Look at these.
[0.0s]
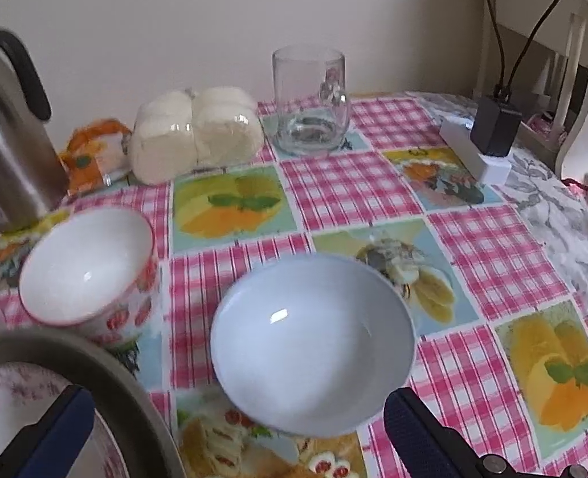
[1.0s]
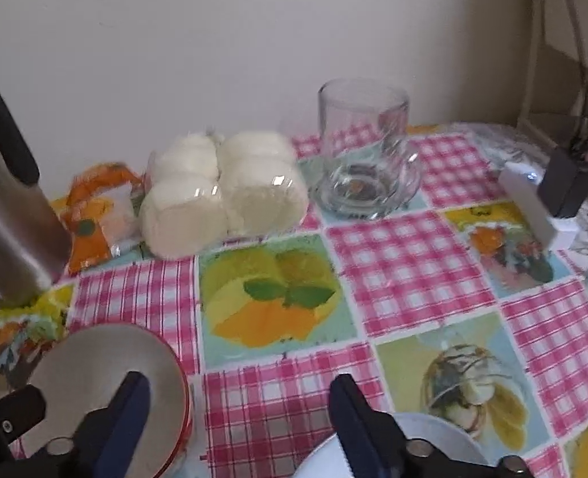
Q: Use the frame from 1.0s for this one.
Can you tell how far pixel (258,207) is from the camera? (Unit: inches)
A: About 11.4 in.
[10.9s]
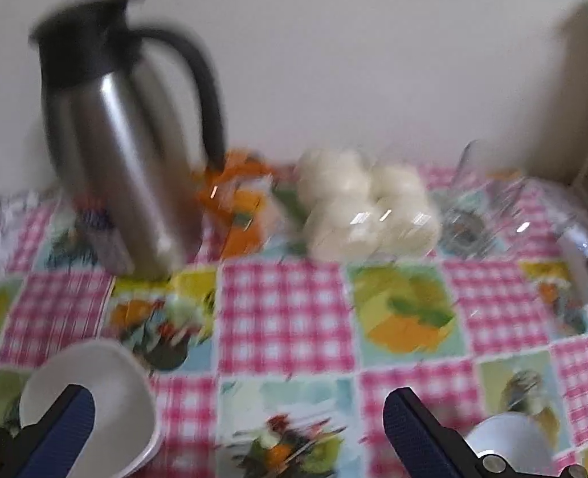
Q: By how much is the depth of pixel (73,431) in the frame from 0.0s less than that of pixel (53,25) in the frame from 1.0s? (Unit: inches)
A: 8.4 in.
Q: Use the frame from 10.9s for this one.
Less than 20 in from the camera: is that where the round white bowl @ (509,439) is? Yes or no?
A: Yes.
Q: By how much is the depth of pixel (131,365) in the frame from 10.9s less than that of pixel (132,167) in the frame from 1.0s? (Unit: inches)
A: 8.6 in.
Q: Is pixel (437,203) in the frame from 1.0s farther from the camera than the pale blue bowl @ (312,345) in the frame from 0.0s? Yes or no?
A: Yes.
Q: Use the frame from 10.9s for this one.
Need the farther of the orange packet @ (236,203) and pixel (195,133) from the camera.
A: Pixel (195,133).
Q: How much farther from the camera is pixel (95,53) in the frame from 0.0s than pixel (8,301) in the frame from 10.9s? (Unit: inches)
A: 4.0 in.
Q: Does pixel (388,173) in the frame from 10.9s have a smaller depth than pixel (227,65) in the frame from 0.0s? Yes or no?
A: Yes.
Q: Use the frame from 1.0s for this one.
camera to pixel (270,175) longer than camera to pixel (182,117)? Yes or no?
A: No.
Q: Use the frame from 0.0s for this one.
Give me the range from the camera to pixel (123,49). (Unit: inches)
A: About 16.5 in.
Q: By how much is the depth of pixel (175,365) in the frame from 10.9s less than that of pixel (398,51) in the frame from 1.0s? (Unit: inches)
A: 5.7 in.
